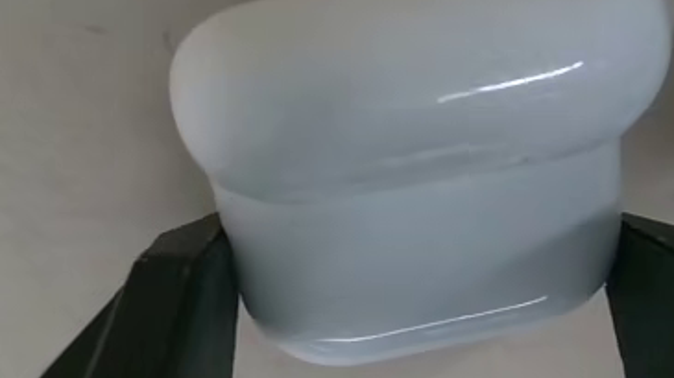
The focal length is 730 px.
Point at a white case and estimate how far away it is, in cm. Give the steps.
Location: (416, 198)
Opposite edges: (215, 198), (632, 124)
Apparent span = sqrt((632 - 215)^2 + (198 - 124)^2) = 424 px
True span ≈ 4.6 cm
Depth = focal length * true span / apparent span = 730 * 4.6 / 424 = 7.9 cm
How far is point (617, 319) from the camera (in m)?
0.10
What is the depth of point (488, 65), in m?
0.07
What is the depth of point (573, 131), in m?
0.07
